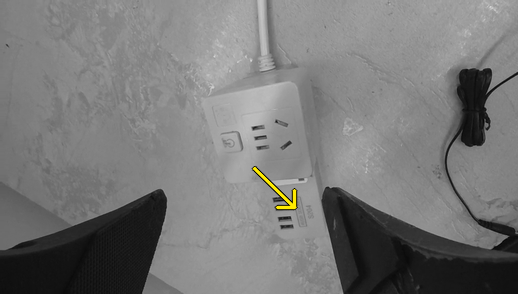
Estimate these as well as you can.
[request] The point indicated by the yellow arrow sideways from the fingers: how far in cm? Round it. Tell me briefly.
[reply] That's 4 cm to the right.
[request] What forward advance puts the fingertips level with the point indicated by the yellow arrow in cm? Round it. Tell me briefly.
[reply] About 4 cm, forward only.
